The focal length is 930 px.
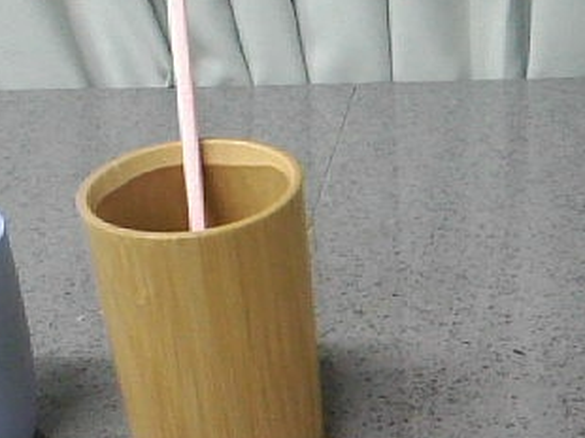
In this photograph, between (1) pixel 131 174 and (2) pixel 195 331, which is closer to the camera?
(2) pixel 195 331

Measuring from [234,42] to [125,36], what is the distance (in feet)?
0.317

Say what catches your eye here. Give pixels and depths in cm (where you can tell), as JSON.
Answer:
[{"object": "yellow-brown bamboo cylinder", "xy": [210, 323], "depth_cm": 32.2}, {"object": "pale pink chopstick", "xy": [178, 72]}]

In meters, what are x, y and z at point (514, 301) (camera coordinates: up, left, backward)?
(-0.043, -0.116, -0.479)

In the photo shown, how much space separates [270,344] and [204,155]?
0.083m

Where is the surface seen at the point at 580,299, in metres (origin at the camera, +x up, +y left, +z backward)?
(-0.041, -0.149, -0.475)

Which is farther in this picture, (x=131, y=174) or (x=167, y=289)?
(x=131, y=174)

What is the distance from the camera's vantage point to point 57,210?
2.042 feet

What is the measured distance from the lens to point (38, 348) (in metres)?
0.486

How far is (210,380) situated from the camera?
33.3 centimetres

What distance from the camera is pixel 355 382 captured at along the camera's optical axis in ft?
1.428

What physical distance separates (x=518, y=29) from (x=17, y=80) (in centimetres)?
43.2

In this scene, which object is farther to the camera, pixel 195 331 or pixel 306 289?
pixel 306 289

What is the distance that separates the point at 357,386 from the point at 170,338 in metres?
0.135

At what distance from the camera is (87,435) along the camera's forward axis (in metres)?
0.421

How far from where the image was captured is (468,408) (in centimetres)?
41.1

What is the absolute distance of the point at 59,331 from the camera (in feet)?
1.634

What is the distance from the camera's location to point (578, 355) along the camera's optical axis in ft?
1.428
